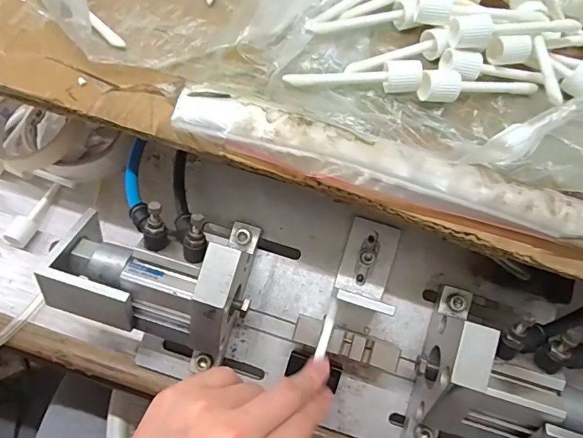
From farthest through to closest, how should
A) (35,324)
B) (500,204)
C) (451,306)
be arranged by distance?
(35,324) → (451,306) → (500,204)

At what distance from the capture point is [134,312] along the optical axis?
28.5 centimetres

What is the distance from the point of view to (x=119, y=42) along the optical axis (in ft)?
0.938

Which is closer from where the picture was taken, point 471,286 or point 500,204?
point 500,204

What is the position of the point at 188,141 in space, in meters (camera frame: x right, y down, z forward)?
(-0.060, -0.045, 0.258)

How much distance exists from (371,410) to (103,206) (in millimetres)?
281

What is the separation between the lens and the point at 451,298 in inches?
12.06

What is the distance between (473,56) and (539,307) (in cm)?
18.2

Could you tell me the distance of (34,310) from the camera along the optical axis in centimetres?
34.2

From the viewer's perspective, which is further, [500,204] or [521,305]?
[521,305]

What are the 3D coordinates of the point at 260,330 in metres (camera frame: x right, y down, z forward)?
(-0.023, 0.082, 0.325)

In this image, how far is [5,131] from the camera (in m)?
0.408

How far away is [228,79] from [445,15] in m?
0.141

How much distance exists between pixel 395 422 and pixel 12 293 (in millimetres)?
313

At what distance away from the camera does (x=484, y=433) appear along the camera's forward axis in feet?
0.910

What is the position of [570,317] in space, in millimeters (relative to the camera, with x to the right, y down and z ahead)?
(175, 62, 279)

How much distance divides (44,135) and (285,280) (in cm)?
24.1

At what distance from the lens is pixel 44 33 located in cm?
29.6

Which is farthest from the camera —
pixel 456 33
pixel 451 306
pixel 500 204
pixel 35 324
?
pixel 35 324

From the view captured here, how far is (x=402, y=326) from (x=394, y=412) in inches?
2.37

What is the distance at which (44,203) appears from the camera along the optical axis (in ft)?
1.274

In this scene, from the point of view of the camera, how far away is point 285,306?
327 millimetres

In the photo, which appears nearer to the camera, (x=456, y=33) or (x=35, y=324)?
(x=456, y=33)
